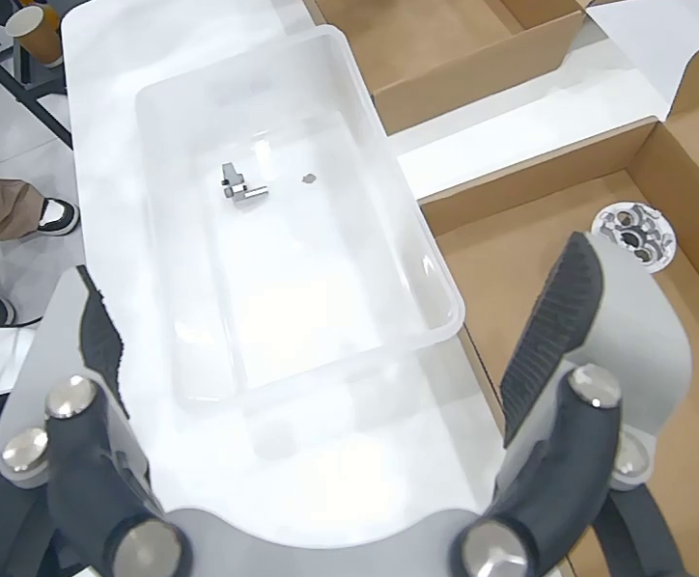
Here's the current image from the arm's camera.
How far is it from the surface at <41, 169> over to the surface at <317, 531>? About 1381 mm
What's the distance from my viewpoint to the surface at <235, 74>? About 416 mm
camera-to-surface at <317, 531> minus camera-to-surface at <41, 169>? About -930 mm
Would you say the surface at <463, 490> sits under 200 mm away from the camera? No
